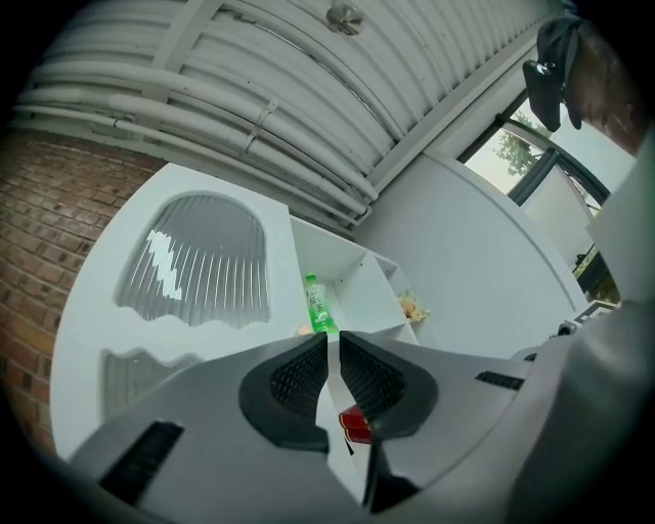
Q: the depth at the spot at (467, 223)?
A: 0.802 m
Q: Is the spot at (455, 151) more remote from the camera than the spot at (409, 342)?
A: yes
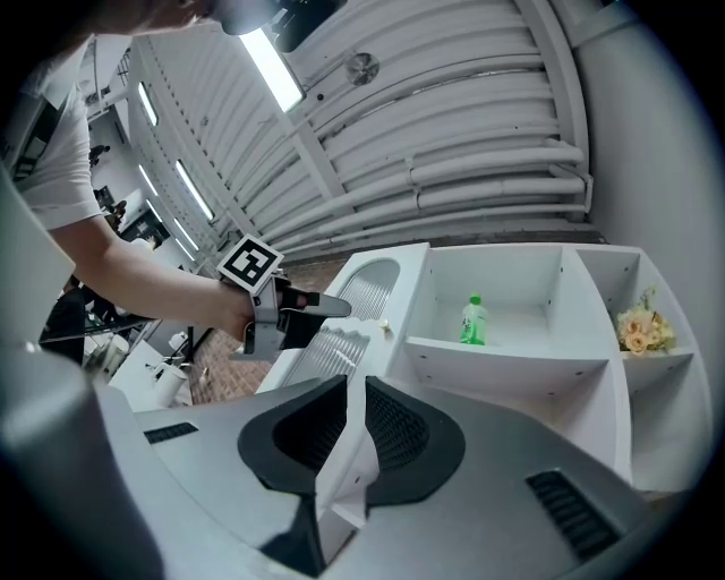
Q: the depth at the spot at (347, 340)?
A: 0.370 m
Q: Is the spot at (201, 290) more remote from the camera than the spot at (359, 156)?
A: no
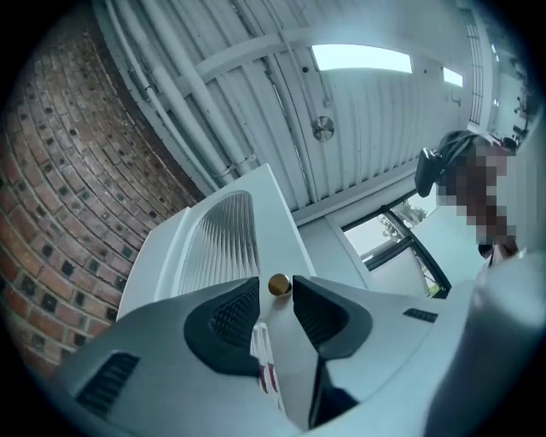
Q: the depth at the spot at (276, 155)?
A: 1.312 m
Q: Is the spot at (251, 113) more remote from the camera than the spot at (325, 187)?
A: no
